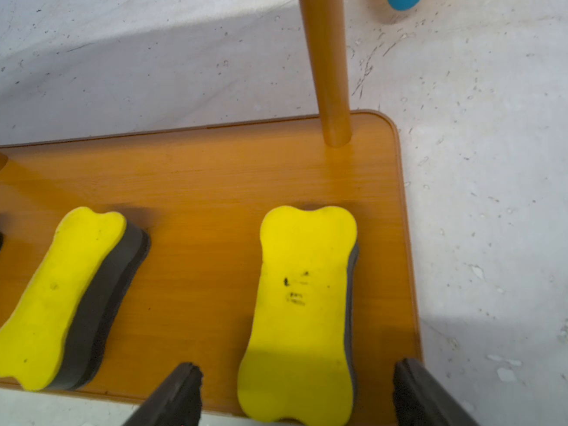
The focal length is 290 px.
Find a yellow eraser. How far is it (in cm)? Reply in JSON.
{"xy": [295, 371], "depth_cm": 9.4}
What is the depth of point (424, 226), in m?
0.138
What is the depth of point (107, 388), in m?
0.125
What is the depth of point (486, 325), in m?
0.116
